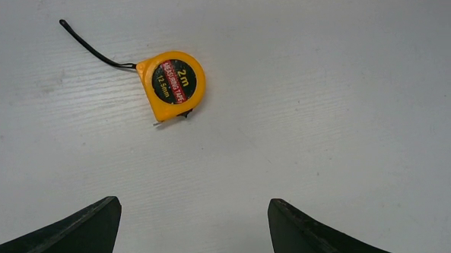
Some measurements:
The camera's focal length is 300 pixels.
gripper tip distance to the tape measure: 153mm
